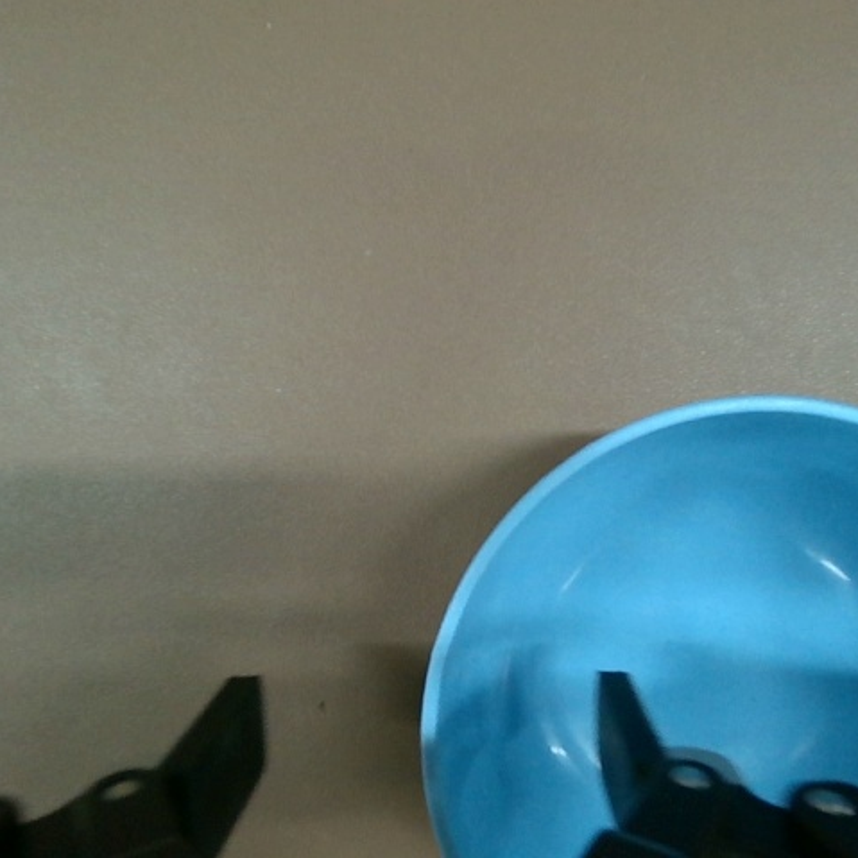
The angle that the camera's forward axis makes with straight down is 4 deg.
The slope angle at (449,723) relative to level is 68 deg.
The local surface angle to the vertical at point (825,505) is 35 deg.
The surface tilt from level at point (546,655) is 32 deg.
